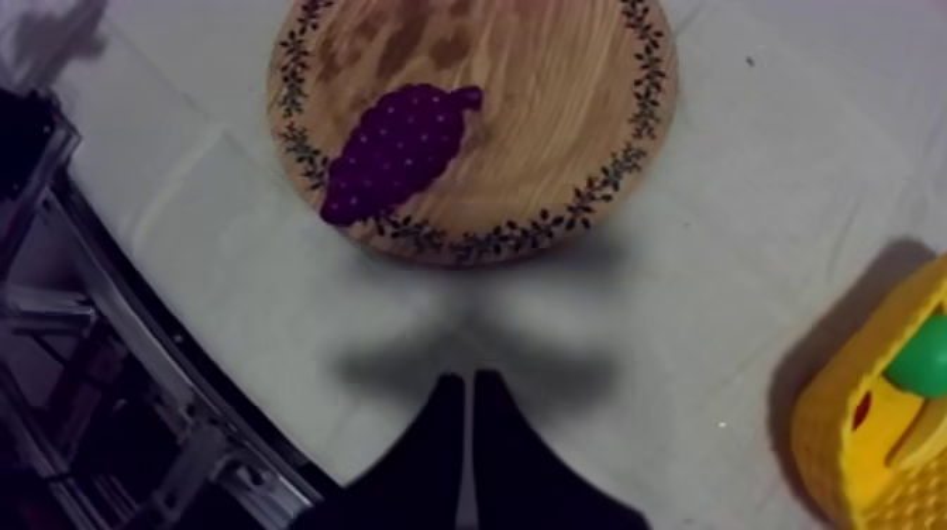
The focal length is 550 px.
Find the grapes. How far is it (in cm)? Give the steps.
Pixel: (393, 145)
Edges: (351, 223), (439, 88)
Size in pixels = √((439 - 351)² + (223 - 88)²) = 161 px
Real size ≈ 10.4 cm
Depth = focal length · real size / size in pixels = 550 · 10.4 / 161 = 35.5 cm
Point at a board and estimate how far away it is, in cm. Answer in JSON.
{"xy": [564, 86], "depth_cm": 37.3}
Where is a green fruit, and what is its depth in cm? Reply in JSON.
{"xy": [925, 353], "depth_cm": 29.2}
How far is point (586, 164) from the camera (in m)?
0.36
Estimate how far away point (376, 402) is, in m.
0.36
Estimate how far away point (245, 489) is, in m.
0.36
